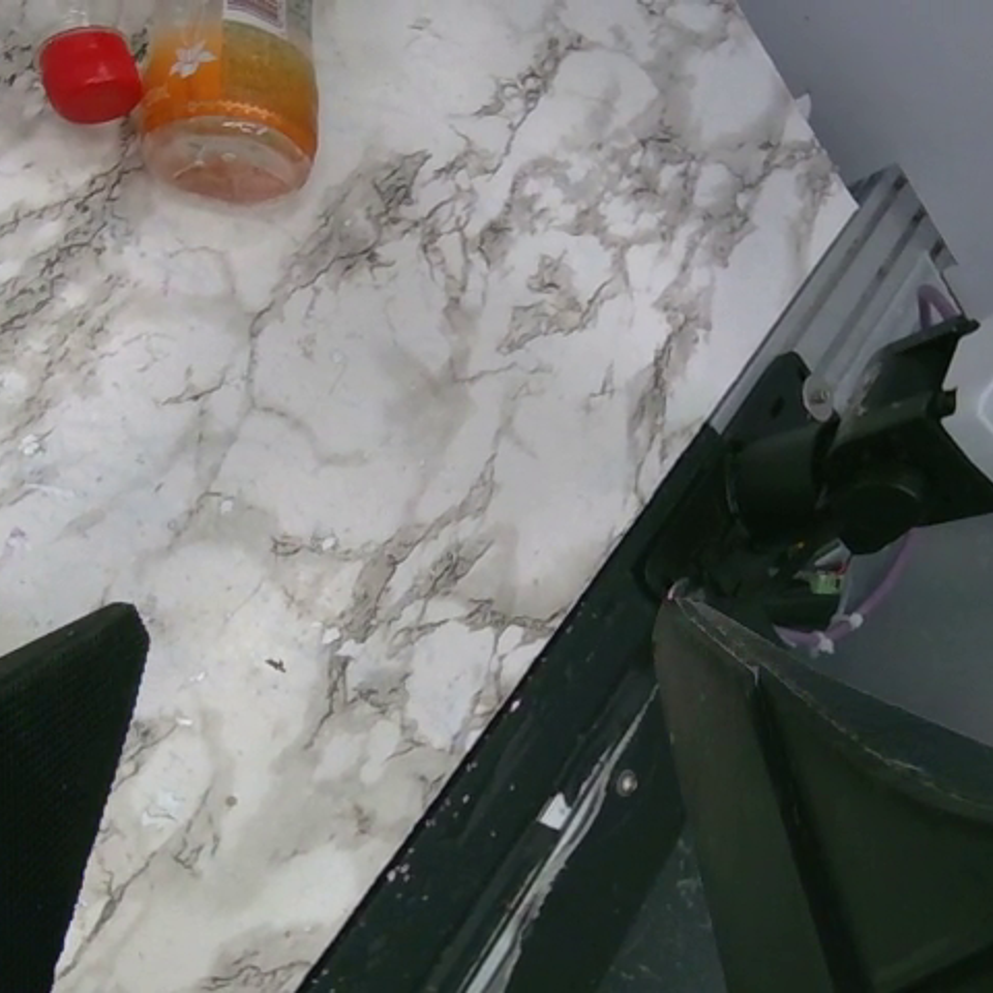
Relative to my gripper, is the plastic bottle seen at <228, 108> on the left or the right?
Left.
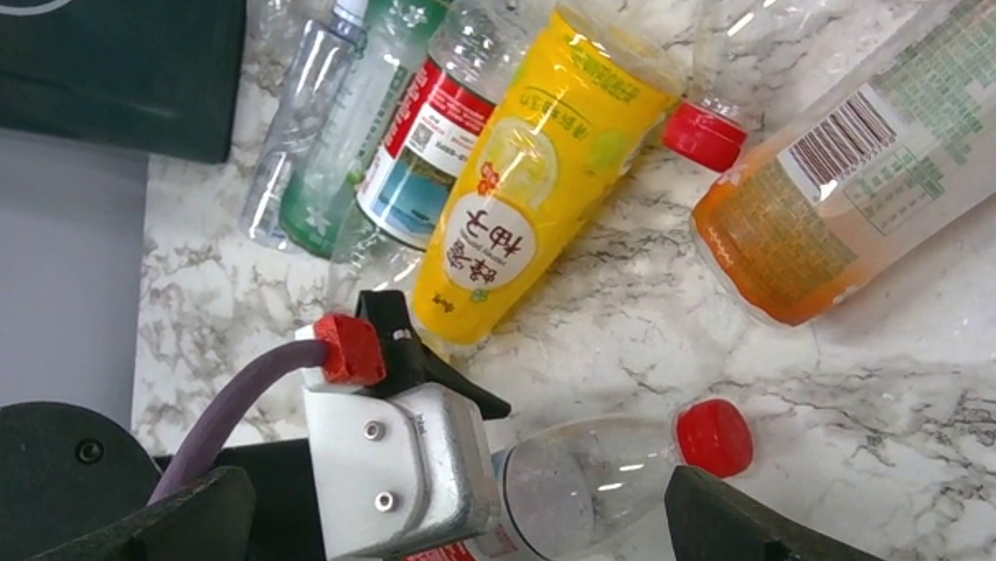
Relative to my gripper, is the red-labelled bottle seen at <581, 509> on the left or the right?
Right.
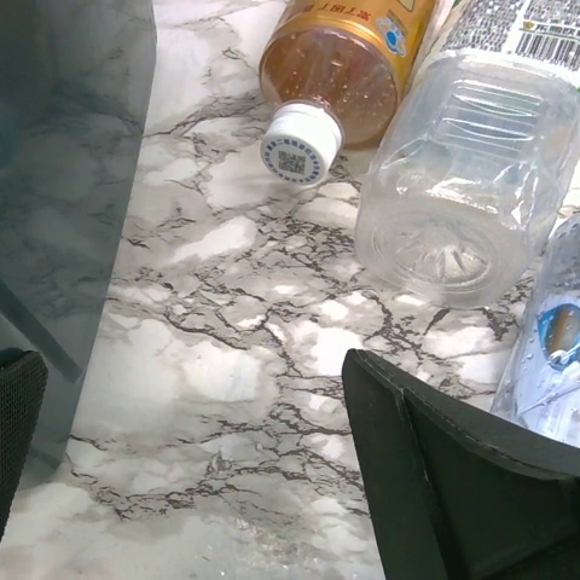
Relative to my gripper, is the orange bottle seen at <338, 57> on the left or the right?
Right.
